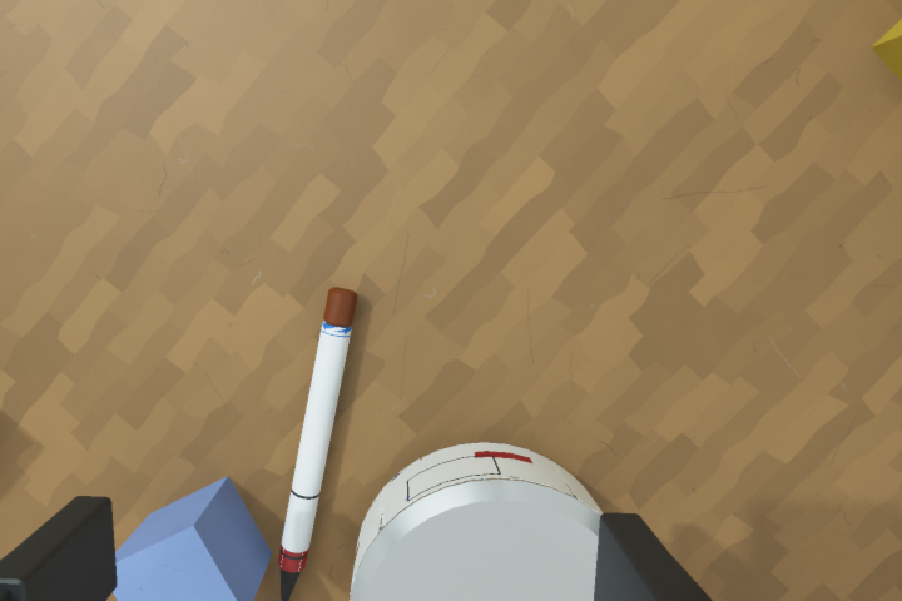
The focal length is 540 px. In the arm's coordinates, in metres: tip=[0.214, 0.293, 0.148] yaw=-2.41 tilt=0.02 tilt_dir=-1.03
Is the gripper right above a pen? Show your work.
Pen: at (316, 435)
Where the gripper would land: (368, 440)
Error right in the image ≈ -0.016 m
Error up in the image ≈ 0.005 m
Image right, in the arm's axes = (cos(yaw), sin(yaw)) = (cos(-2.41), sin(-2.41)) = (-0.744, -0.668)
Image up, in the arm's axes = (-sin(yaw), cos(yaw)) = (0.668, -0.744)
Move = error right * image right + error up * image up = -0.016 * (-0.744, -0.668) + 0.005 * (0.668, -0.744) = (0.015, 0.007) m
Goal = tip + move = (0.214, 0.293) + (0.015, 0.007) = (0.229, 0.300) m
Length of the move = sqrt(0.015^2 + 0.007^2) = 0.017 m
Lined up (within 0.02 m)? 0.017 < 0.02, so yes
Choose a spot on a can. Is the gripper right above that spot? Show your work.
Can: at (479, 530)
Where the gripper would land: (368, 440)
Error right in the image ≈ 0.032 m
Error up in the image ≈ -0.012 m
Image right, in the arm's axes = (cos(yaw), sin(yaw)) = (cos(-2.41), sin(-2.41)) = (-0.744, -0.668)
Image up, in the arm's axes = (-sin(yaw), cos(yaw)) = (0.668, -0.744)
Move = error right * image right + error up * image up = 0.032 * (-0.744, -0.668) + (-0.012) * (0.668, -0.744) = (-0.032, -0.012) m
Goal = tip + move = (0.214, 0.293) + (-0.032, -0.012) = (0.182, 0.281) m
Length of the move = sqrt((-0.032)^2 + (-0.012)^2) = 0.034 m
Lined up (within 0.02 m)? 0.034 >= 0.02, so no
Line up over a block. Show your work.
Block: at (194, 551)
Where the gripper would land: (368, 440)
Error right in the image ≈ -0.048 m
Error up in the image ≈ -0.022 m
Image right, in the arm's axes = (cos(yaw), sin(yaw)) = (cos(-2.41), sin(-2.41)) = (-0.744, -0.668)
Image up, in the arm's axes = (-sin(yaw), cos(yaw)) = (0.668, -0.744)
Move = error right * image right + error up * image up = -0.048 * (-0.744, -0.668) + (-0.022) * (0.668, -0.744) = (0.021, 0.048) m
Goal = tip + move = (0.214, 0.293) + (0.021, 0.048) = (0.235, 0.341) m
Length of the move = sqrt(0.021^2 + 0.048^2) = 0.052 m
Lined up to begin with (within 0.02 m)? 0.052 >= 0.02, so no
